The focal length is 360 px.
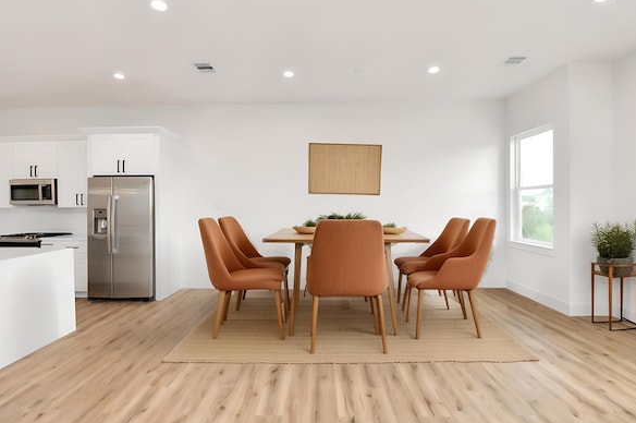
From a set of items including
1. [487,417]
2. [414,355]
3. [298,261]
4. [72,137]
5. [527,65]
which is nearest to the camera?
[487,417]

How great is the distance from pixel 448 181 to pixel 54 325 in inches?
179

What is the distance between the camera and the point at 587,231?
363 centimetres

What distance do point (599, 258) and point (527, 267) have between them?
1113 mm

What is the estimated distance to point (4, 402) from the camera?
6.46ft

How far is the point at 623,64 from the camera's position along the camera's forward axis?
3.50 m

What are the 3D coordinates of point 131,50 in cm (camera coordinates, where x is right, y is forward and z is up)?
(-169, 322, 145)

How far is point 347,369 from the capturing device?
7.82 ft

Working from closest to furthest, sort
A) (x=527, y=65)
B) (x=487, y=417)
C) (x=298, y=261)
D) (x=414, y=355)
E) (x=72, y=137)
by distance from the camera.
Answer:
1. (x=487, y=417)
2. (x=414, y=355)
3. (x=298, y=261)
4. (x=527, y=65)
5. (x=72, y=137)

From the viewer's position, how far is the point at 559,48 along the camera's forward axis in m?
3.28

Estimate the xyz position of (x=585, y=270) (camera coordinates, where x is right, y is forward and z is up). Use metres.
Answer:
(2.68, 3.64, -0.59)

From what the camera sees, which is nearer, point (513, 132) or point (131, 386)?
point (131, 386)

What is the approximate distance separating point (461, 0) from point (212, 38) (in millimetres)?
1943

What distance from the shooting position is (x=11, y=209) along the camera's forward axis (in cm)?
491

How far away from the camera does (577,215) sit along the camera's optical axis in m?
3.64

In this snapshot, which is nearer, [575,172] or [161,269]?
[575,172]

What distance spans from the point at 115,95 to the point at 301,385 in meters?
4.18

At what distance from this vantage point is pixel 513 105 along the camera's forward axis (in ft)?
15.3

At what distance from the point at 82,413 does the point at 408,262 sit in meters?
2.90

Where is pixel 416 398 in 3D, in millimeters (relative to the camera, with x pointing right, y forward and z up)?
(550, 2019, -1044)

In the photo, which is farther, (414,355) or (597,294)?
(597,294)

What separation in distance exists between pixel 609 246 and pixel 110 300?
5215 millimetres

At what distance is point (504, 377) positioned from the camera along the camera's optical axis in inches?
89.3
